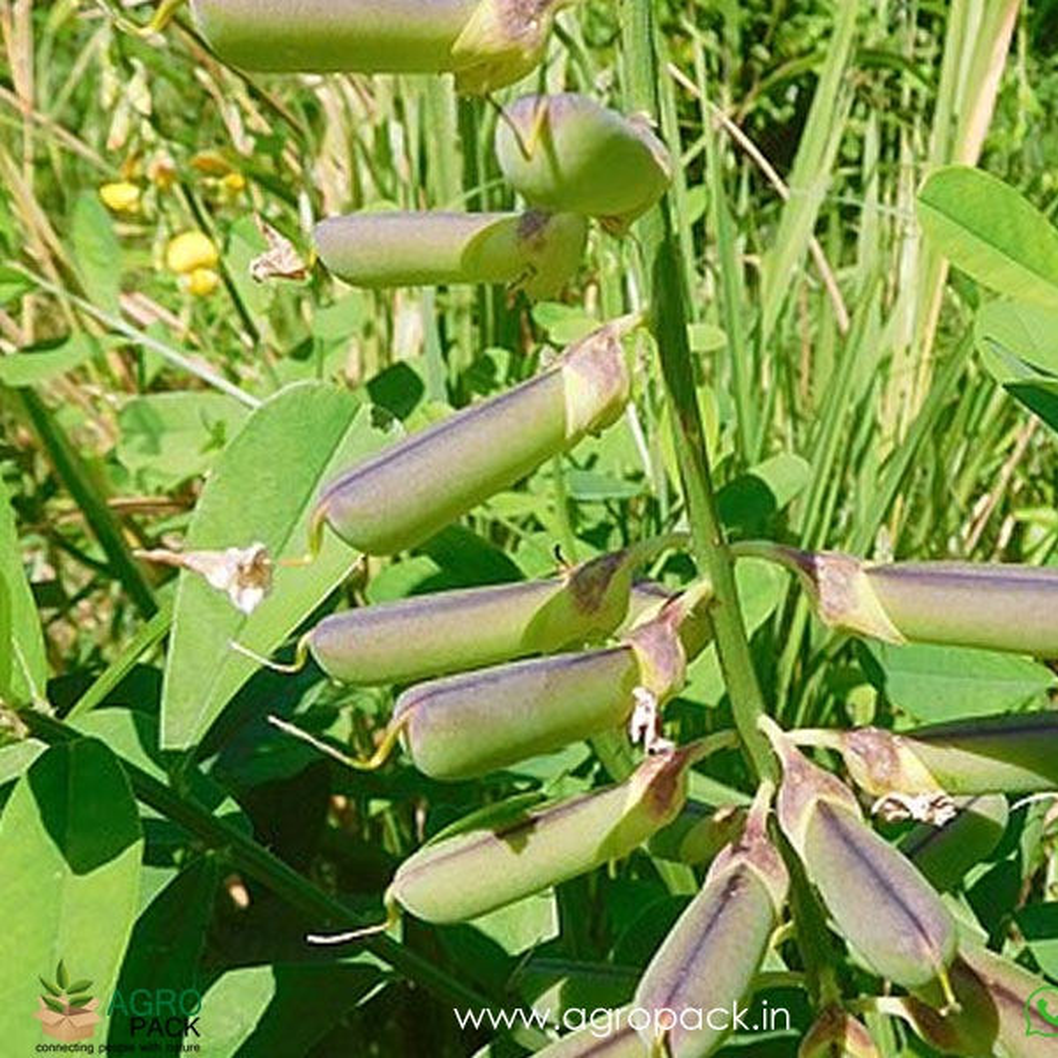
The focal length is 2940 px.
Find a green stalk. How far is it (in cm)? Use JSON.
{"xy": [272, 873], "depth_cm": 43.4}
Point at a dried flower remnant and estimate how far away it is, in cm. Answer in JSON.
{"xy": [224, 570], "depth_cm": 38.2}
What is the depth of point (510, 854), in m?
0.380
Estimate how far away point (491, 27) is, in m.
0.350
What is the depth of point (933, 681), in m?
0.469
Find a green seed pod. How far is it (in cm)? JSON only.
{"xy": [972, 602], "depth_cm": 37.5}
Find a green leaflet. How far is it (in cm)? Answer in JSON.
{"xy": [1011, 244], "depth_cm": 40.2}
